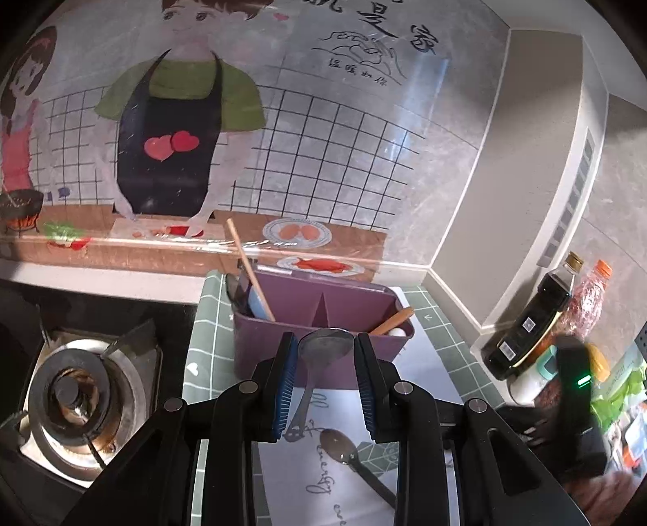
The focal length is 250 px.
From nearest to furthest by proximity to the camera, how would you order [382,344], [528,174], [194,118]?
[382,344] < [194,118] < [528,174]

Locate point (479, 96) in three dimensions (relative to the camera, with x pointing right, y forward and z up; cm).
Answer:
(30.1, 33.6, 32.6)

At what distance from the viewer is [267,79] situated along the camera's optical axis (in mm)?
268

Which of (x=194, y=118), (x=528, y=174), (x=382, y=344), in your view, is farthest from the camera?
(x=528, y=174)

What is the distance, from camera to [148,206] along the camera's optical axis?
0.314m

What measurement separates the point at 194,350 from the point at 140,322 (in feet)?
0.321

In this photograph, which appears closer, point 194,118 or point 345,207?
point 194,118

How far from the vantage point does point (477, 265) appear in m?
0.417

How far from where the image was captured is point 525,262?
0.322 metres

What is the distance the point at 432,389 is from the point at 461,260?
0.270 m

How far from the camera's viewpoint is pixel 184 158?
29.7 centimetres

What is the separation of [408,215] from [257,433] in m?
0.455

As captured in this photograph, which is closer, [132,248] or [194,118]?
[194,118]

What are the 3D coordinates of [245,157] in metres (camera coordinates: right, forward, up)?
(-0.111, 0.325, 0.151)

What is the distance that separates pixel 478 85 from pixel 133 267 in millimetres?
714

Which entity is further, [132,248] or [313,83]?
[132,248]

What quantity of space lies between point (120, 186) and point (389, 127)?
0.433m

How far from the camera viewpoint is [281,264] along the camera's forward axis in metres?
0.422

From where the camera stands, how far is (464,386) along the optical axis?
0.322 metres

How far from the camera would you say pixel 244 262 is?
0.769 ft

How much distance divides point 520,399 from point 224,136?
25.61 inches

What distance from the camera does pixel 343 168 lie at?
373 mm

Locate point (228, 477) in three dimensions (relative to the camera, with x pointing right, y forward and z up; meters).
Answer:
(-0.022, 0.038, -0.048)
